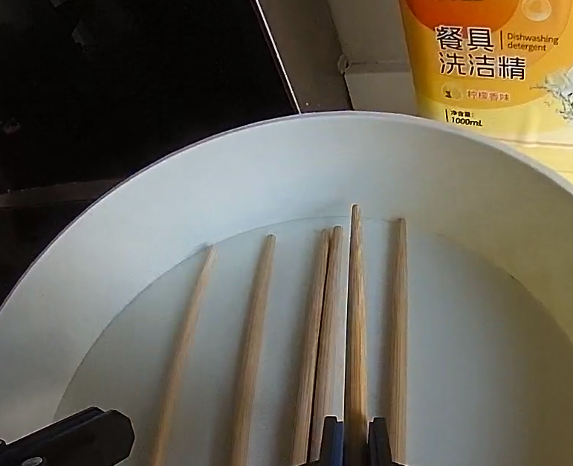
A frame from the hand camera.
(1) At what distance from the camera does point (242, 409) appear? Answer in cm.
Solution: approx. 17.4 centimeters
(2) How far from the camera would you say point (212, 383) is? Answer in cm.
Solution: approx. 18.9 centimeters
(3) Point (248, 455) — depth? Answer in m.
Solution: approx. 0.161 meters
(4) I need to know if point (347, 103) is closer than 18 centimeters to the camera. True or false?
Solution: false
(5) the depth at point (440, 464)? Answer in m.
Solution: approx. 0.136 meters
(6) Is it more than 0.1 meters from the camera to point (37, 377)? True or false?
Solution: true
